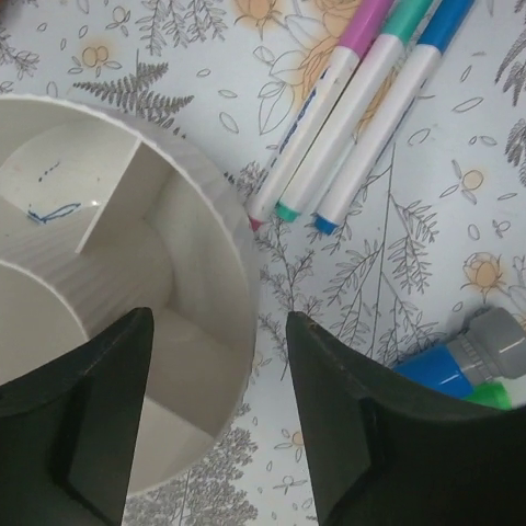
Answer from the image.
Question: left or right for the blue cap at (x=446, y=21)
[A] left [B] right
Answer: B

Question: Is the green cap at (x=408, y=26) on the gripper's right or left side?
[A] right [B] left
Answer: A

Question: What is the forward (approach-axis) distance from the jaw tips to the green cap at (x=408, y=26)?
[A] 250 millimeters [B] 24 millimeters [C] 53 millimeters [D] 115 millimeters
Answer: D

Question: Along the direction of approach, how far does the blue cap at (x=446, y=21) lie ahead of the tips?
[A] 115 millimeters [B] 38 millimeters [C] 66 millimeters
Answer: A

